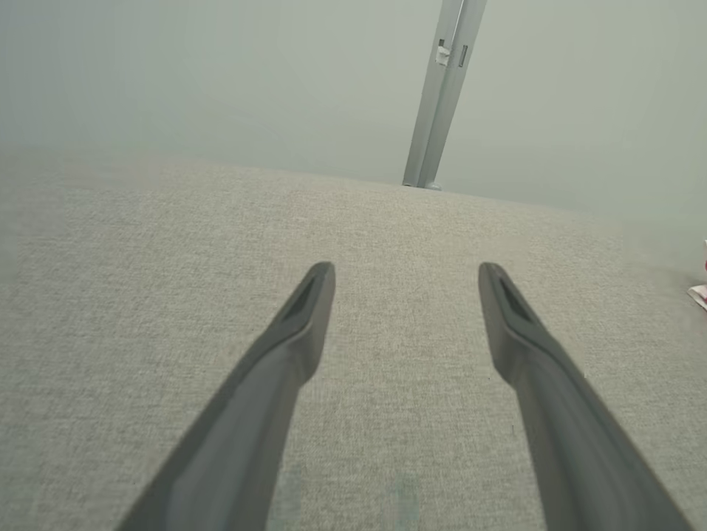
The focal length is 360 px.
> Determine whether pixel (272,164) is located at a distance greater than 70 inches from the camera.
No.
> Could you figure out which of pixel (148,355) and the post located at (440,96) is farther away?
Comparing pixel (148,355) with the post located at (440,96), the object at greater depth is the post located at (440,96).
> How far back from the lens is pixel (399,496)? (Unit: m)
The distance from the camera to pixel (399,496) is 0.153 meters.
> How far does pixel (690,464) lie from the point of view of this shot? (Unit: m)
The camera sees pixel (690,464) at a depth of 0.171 meters.
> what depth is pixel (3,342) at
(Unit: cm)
The range from the camera to pixel (3,342) is 18.9 centimeters.
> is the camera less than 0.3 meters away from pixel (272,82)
No.
